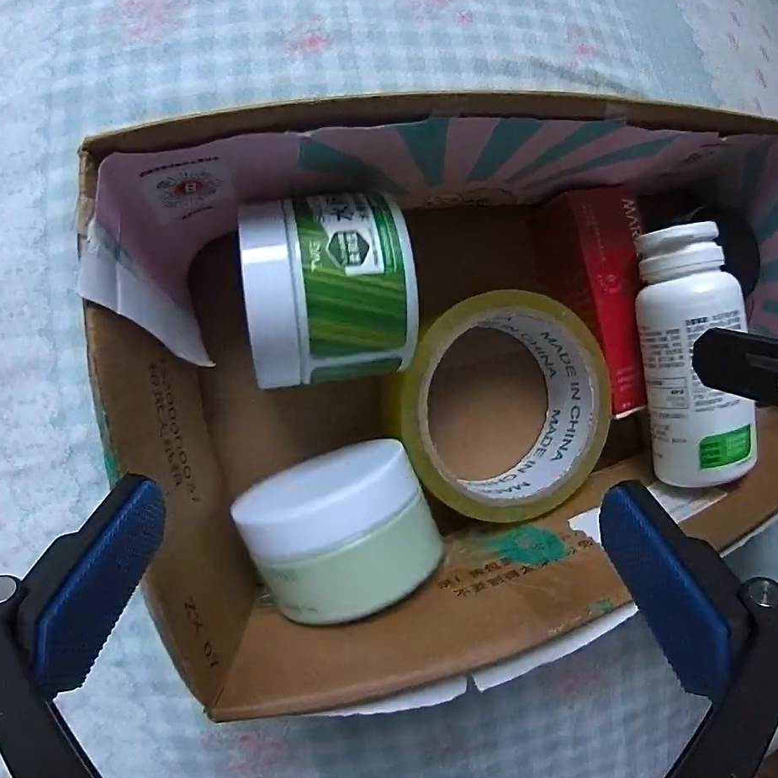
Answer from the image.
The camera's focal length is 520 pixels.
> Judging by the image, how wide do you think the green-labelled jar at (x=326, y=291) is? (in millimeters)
55 millimeters.
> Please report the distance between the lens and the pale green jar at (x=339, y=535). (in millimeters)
157 millimeters.
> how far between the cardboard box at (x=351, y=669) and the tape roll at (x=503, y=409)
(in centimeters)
14.1 centimeters.
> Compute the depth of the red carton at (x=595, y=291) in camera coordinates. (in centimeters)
21.6 centimeters.
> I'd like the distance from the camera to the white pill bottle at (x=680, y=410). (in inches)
7.4 inches.
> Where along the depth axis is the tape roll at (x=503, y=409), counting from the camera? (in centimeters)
24.0 centimeters.
